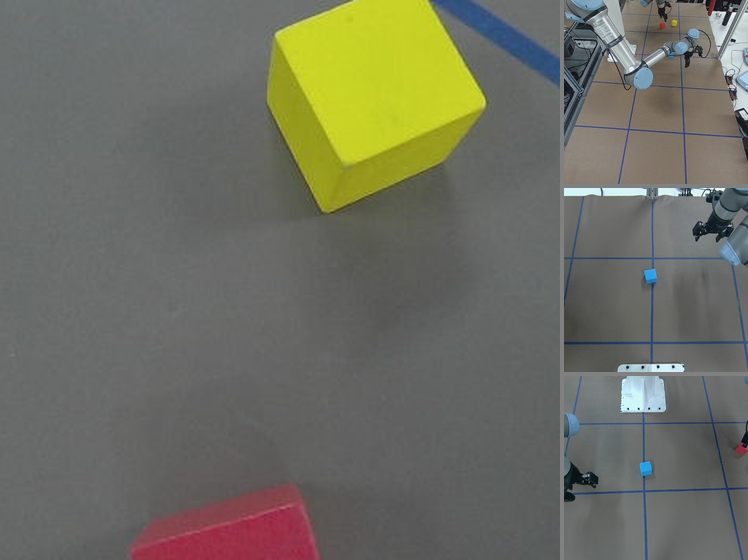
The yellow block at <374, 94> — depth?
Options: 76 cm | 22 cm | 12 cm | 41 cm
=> 22 cm
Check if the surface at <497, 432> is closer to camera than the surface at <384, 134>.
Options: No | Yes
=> No
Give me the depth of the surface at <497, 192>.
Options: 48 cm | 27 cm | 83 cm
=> 27 cm
